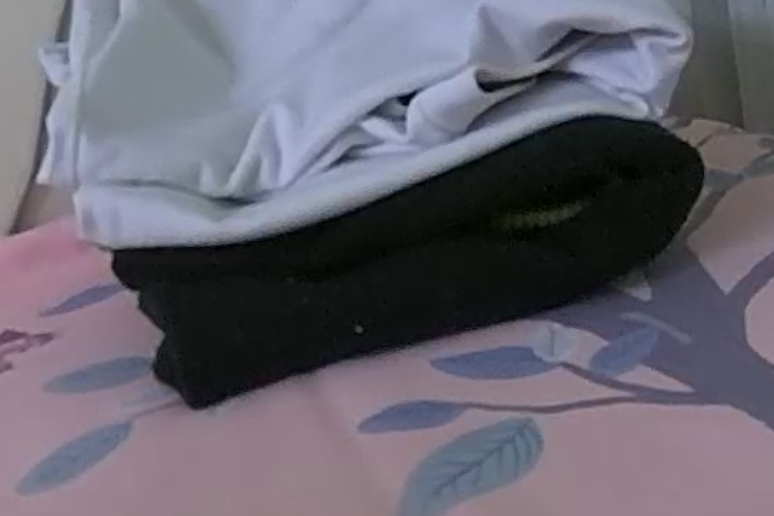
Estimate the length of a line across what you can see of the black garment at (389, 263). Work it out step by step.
True size: about 16.7 cm
Edges: (162, 330), (703, 173)
Size in pixels = sqrt((703 - 162)^2 + (330 - 173)^2) = 563 px
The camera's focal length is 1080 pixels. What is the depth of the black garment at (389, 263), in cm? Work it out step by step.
Depth = focal length * true size / size in pixels = 1080 * 16.7 / 563 = 32.0 cm
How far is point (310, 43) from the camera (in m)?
0.369
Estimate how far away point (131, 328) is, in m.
0.402
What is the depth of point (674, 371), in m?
0.269
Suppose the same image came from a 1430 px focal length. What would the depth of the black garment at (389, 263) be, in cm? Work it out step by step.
Depth = focal length * true size / size in pixels = 1430 * 16.7 / 563 = 42.4 cm
